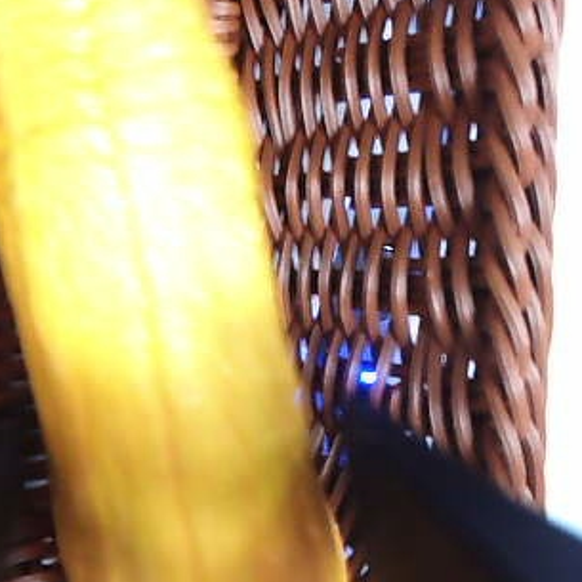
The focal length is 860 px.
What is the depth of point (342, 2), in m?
0.190
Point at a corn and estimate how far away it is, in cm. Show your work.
Position in the image: (136, 268)
Opposite edges: (7, 286), (266, 229)
Size in pixels = sqrt((266 - 7)^2 + (286 - 229)^2) = 265 px
Actual size: about 3.7 cm
Depth = focal length * actual size / size in pixels = 860 * 3.7 / 265 = 12.0 cm
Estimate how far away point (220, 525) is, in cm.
11.6
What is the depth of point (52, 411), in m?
0.119
